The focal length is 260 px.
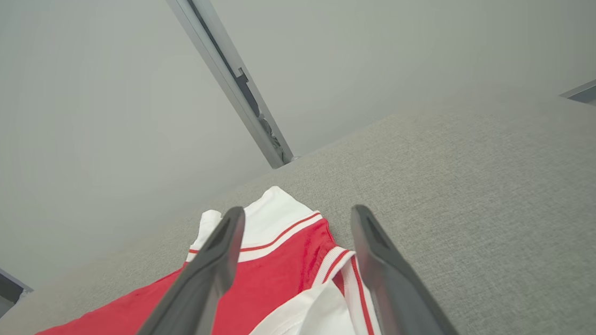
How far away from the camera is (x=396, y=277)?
0.076 metres

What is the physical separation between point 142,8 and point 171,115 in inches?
8.81

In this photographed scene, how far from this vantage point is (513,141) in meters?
0.241

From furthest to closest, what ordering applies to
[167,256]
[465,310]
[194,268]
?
1. [167,256]
2. [465,310]
3. [194,268]

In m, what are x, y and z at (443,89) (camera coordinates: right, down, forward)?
(0.354, -0.191, 0.647)

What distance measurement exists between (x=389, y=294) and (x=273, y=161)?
2.151ft

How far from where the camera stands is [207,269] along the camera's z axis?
0.243ft

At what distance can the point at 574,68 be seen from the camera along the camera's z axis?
63.9 cm

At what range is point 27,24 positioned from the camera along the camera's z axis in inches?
19.65

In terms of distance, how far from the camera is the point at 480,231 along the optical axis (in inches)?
7.29

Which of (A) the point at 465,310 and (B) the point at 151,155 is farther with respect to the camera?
(B) the point at 151,155

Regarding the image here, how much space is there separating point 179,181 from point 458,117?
0.648m

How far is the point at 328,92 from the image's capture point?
0.637m

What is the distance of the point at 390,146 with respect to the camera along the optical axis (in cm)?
32.9

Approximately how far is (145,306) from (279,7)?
1.859 ft

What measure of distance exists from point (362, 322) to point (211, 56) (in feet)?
1.926

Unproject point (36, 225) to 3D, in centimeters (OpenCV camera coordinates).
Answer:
(-73.1, 16.3, 70.1)

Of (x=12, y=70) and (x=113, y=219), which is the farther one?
(x=113, y=219)

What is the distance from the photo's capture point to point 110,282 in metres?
0.357

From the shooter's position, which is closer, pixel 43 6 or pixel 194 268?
pixel 194 268

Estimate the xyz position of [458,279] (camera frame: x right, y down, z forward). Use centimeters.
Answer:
(10.2, 7.1, 16.8)

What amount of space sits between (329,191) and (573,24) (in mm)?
759

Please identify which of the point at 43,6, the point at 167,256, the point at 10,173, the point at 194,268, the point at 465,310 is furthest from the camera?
the point at 10,173
